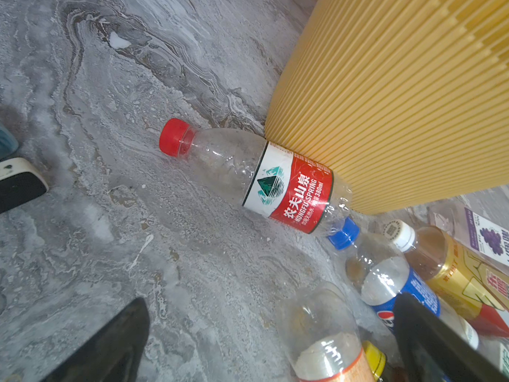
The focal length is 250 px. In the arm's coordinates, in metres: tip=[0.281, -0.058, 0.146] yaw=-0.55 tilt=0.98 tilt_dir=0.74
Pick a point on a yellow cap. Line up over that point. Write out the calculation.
Yellow cap: at (375, 356)
Going straight down, the gripper lands at: (203, 304)
Gap right in the picture: about 0.152 m
Gap up in the picture: about -0.041 m
Picture right, in the arm's axes = (cos(yaw), sin(yaw)) = (cos(-0.55), sin(-0.55)) = (0.853, -0.523)
Picture up, in the arm's axes = (-sin(yaw), cos(yaw)) = (0.523, 0.853)
Move = gap right * picture right + gap up * picture up = 0.152 * (0.853, -0.523) + (-0.041) * (0.523, 0.853) = (0.108, -0.114) m
Target = tip + move = (0.281, -0.058) + (0.108, -0.114) = (0.389, -0.172) m
Length of the move = sqrt(0.108^2 + (-0.114)^2) = 0.157 m
Lined up before moving (within 0.02 m)? 0.157 >= 0.02, so no
